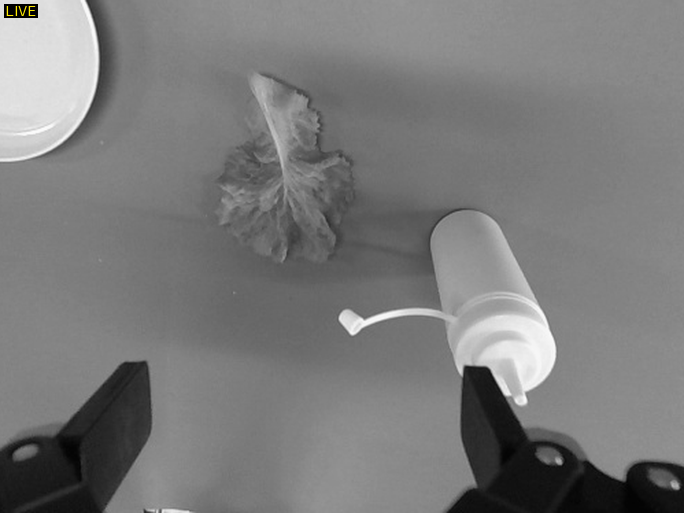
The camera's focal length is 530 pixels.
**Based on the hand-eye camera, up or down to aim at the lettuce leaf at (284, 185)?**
up

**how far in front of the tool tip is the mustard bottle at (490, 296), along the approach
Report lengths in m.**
0.157 metres

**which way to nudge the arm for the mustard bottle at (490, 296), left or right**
right

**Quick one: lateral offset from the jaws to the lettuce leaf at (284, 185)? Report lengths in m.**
left by 0.039 metres

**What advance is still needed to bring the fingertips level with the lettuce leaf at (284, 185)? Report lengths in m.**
0.292 metres

